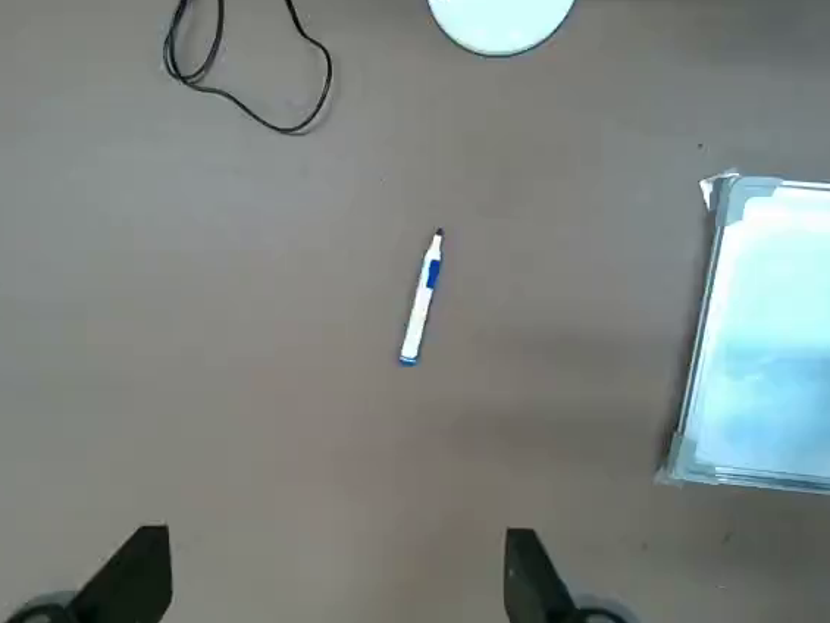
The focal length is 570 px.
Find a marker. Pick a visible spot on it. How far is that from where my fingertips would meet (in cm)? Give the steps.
Where the fingertips would meet: at (341, 537), depth ≈ 15.6 cm
Marker: at (432, 256), depth ≈ 55.6 cm
Forward = object depth − fingertip depth = 55.6 − 15.6 = 40.0 cm
Right of the fingertips ≈ 6.8 cm
Down from the fingertips ≈ -14.4 cm
Total distance = √(forward² + right² + down²) = √(40.0² + 6.8² + (-14.4)²) = 43.1 cm
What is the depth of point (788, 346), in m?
0.541
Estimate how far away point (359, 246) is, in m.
0.564
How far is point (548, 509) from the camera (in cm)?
59.3
